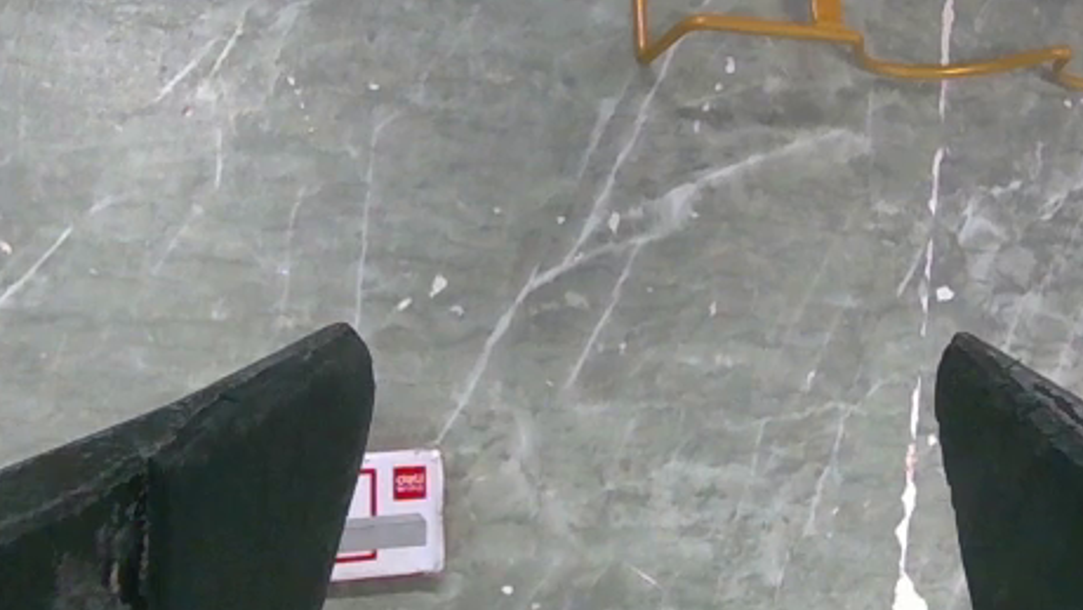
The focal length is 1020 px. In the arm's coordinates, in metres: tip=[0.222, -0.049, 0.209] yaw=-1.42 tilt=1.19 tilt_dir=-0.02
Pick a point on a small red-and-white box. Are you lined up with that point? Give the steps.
Small red-and-white box: at (391, 535)
Going straight down, the gripper lands at: (421, 428)
Offset right in the picture: about -0.008 m
Offset up in the picture: about -0.033 m
Picture right, in the arm's axes = (cos(yaw), sin(yaw)) = (cos(-1.42), sin(-1.42)) = (0.150, -0.989)
Picture up, in the arm's axes = (-sin(yaw), cos(yaw)) = (0.989, 0.150)
Move = offset right * picture right + offset up * picture up = -0.008 * (0.150, -0.989) + (-0.033) * (0.989, 0.150) = (-0.034, 0.003) m
Target = tip + move = (0.222, -0.049) + (-0.034, 0.003) = (0.188, -0.046) m
Distance to move = sqrt((-0.034)^2 + 0.003^2) = 0.034 m
Lined up (within 0.02 m)? 0.034 >= 0.02, so no
